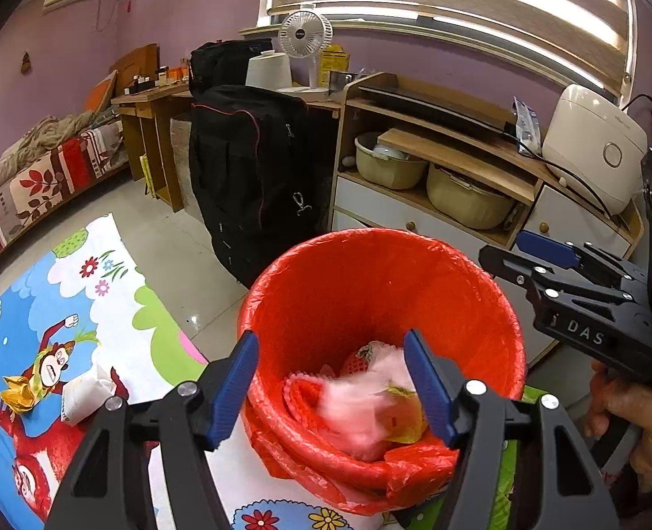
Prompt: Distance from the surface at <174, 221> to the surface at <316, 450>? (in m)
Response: ~1.528 meters

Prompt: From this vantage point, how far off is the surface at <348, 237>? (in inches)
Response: ~11.8 inches

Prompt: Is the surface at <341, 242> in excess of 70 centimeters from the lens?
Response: No

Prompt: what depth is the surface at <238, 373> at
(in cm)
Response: ~9.1 centimeters

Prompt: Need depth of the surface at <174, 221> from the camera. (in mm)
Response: ~1359 millimeters

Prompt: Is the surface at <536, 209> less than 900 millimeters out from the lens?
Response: Yes

